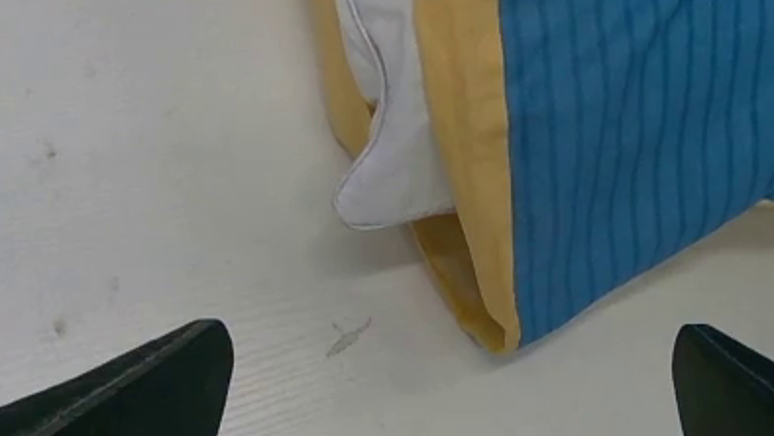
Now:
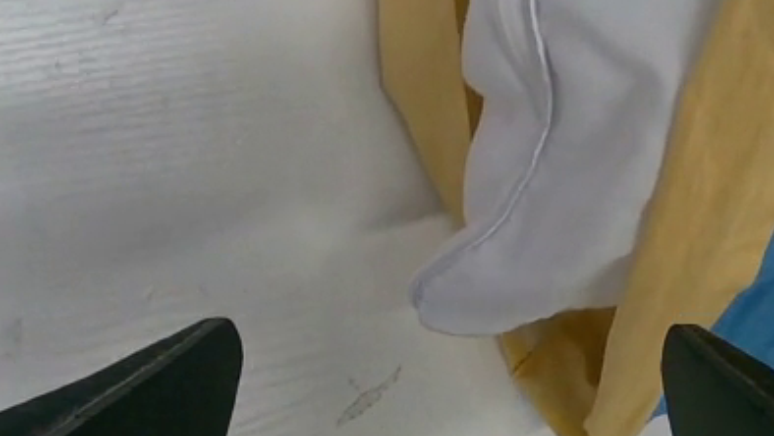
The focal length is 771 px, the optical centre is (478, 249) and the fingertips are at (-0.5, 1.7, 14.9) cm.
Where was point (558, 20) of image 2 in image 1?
[367, 12]
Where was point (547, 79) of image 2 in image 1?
[372, 49]
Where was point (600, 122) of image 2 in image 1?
[394, 54]
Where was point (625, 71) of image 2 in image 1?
[394, 19]
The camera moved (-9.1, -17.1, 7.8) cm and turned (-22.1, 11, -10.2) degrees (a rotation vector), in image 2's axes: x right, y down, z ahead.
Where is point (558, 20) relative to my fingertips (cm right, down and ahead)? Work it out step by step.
In image 1: (367, 12)
Lens distortion: small
With the camera's turn undone = (367, 12) rotated by (22.1, -11, 10.2) degrees = (251, -442)
Parallax in y = -442 − 20 = -462 px
Pixels from centre = -442 − 249 = -691 px
Depth = (focal length × move down − pixels from centre × move ahead) / parallax = (771 × (-17.1) − (-691) × 7.8) / (-462) = (-13184.1 − (-5389.8)) / (-462) = -7794.3 / (-462) = 16.9 cm
Right of the camera = (x − centre x) × depth / focal length = (558 − 478) × 16.9 / 771 = 1.8 cm
Down from the camera = (y − centre y) × depth / focal length = (20 − 249) × 16.9 / 771 = -5.0 cm
Offset = (right, down, depth) − fingertips = (1.8, -5.0, 16.9) − (-0.5, 1.7, 14.9) = (2.3, -6.7, 2.0) cm
Would the fingertips close on that exact spot? no
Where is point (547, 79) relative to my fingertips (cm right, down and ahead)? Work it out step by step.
In image 1: (372, 49)
Lens distortion: small
With the camera's turn undone = (372, 49) rotated by (22.1, -11, 10.2) degrees = (252, -382)
Parallax in y = -382 − 79 = -461 px
Pixels from centre = -382 − 249 = -631 px
Depth = (focal length × move down − pixels from centre × move ahead) / parallax = (771 × (-17.1) − (-631) × 7.8) / (-461) = (-13184.1 − (-4921.8)) / (-461) = -8262.3 / (-461) = 17.9 cm
Right of the camera = (x − centre x) × depth / focal length = (547 − 478) × 17.9 / 771 = 1.6 cm
Down from the camera = (y − centre y) × depth / focal length = (79 − 249) × 17.9 / 771 = -3.9 cm
Offset = (right, down, depth) − fingertips = (1.6, -3.9, 17.9) − (-0.5, 1.7, 14.9) = (2.1, -5.6, 3.0) cm
Would the fingertips close on that exact spot? no
